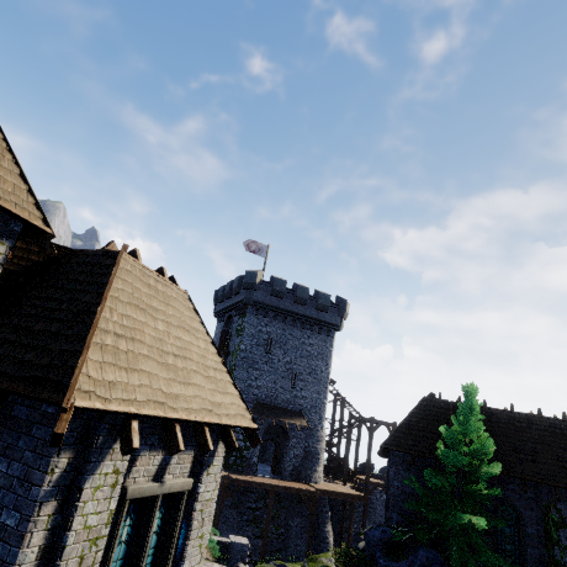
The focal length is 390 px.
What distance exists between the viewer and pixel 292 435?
37.1m

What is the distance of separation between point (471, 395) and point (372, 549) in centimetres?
861

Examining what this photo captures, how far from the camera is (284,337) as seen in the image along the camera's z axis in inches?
1523

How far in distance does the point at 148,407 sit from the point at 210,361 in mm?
3635

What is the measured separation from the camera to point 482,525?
57.7 feet

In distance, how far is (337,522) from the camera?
129ft

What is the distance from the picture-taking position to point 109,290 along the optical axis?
7.56m

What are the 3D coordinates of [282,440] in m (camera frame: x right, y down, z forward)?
(-0.29, 14.13, 37.48)

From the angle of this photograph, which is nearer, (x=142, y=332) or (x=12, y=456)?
(x=12, y=456)

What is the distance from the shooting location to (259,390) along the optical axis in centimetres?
3650

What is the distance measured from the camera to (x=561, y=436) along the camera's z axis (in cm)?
2243

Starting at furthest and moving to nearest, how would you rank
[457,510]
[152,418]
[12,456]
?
[457,510] > [152,418] > [12,456]

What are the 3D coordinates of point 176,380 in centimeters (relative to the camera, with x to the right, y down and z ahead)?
(-234, 206, 858)

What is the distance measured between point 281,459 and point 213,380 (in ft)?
97.6

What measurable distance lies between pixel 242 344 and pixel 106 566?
29.8 metres

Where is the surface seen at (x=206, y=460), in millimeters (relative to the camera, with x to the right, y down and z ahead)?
(-1886, 4160, 9677)

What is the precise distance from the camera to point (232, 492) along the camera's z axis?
31.0 meters

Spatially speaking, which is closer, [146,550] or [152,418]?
[152,418]

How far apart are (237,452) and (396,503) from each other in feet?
51.2

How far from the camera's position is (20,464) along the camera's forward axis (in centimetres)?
592

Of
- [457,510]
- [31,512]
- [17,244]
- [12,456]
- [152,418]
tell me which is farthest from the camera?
[457,510]

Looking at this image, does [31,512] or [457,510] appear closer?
[31,512]

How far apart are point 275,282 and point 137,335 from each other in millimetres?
30545
